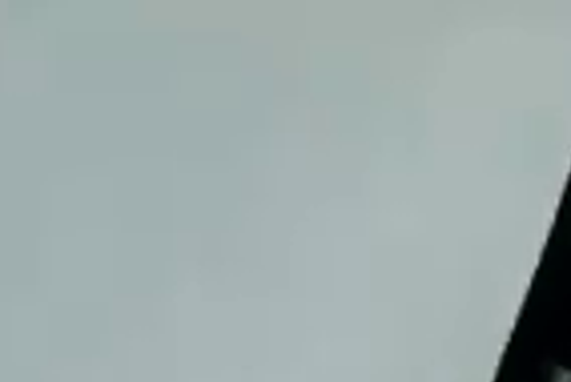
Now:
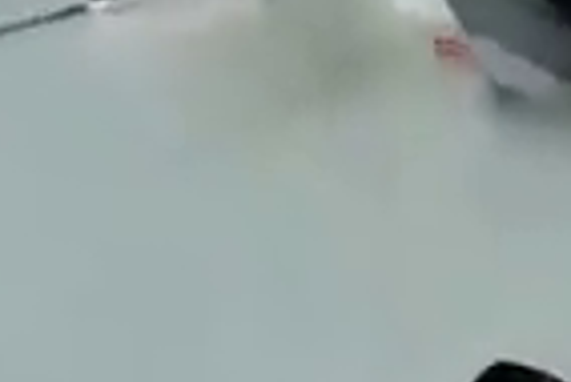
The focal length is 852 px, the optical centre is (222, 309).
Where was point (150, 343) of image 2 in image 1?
[38, 244]
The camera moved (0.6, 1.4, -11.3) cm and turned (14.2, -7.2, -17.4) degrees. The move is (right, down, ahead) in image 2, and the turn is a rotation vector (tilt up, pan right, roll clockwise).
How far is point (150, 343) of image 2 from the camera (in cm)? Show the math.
In image 1: (38, 244)
Lens distortion: small
With the camera's turn undone = (38, 244) rotated by (-14.2, 7.2, 17.4) degrees = (142, 417)
Disparity in y = 417 - 343 = 74 px
Pixels from centre = 417 - 309 = 108 px
Depth = (focal length * move down - pixels from centre * move ahead) / disparity = (852 * 1.4 - 108 * (-11.3)) / 74 = (1192.8 - (-1220.4)) / 74 = 2413.2 / 74 = 32.6 cm
